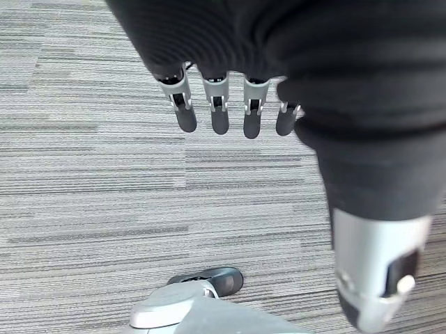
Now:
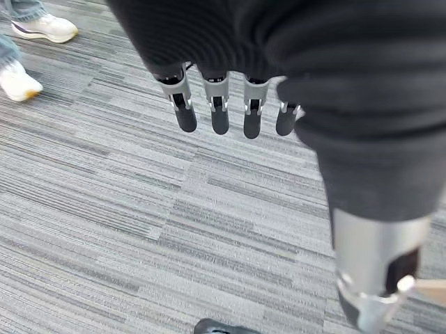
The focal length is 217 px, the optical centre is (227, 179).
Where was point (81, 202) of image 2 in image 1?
[93, 179]
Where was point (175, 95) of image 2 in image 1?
on the gripper
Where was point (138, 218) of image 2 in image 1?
[157, 174]
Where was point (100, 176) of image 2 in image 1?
[99, 150]
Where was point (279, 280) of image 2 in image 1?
[293, 181]
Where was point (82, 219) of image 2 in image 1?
[102, 193]
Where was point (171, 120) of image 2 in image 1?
[145, 81]
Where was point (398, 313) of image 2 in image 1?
hidden
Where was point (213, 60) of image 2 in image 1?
on the gripper
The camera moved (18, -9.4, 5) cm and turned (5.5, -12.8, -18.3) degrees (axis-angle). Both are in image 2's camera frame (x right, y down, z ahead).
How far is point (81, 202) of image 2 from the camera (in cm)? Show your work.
Same point in image 1: (93, 179)
Lens distortion: small
With the camera's turn undone = (93, 179) rotated by (-5.5, 12.8, 18.3) degrees = (155, 168)
Parallax in x = 155 - 81 = 74 px
Pixels from centre = 155 - 227 = -72 px
Depth = (focal length * move right - pixels from centre * move ahead) / parallax = (217 * 18 - (-72) * 5) / 74 = (3906 - (-360)) / 74 = 4266 / 74 = 57.6 cm
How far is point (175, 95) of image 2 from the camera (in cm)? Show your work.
Same point in image 1: it moves with the camera, so can't triangulate
Depth by eye ~ 13.3 cm
